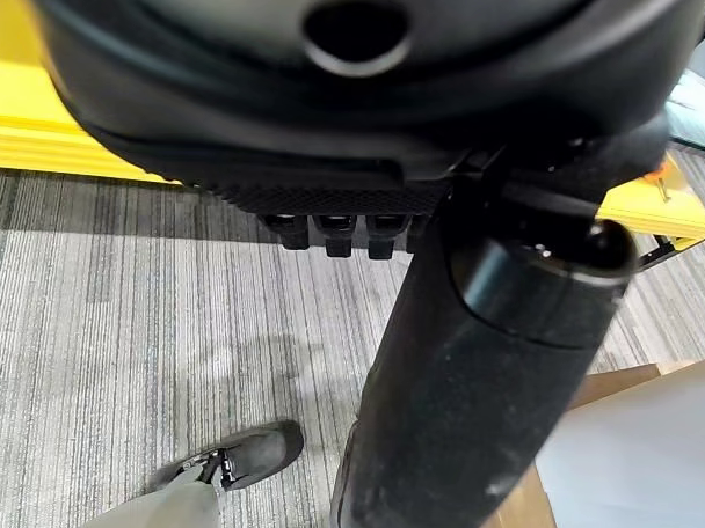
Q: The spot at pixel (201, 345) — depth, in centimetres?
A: Around 55 centimetres.
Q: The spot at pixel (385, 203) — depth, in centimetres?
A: Around 8 centimetres.
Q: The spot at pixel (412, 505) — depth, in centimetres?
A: Around 9 centimetres.
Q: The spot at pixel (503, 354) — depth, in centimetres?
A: Around 7 centimetres.
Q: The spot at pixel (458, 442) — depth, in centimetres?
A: Around 8 centimetres.
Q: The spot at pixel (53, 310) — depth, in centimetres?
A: Around 52 centimetres.
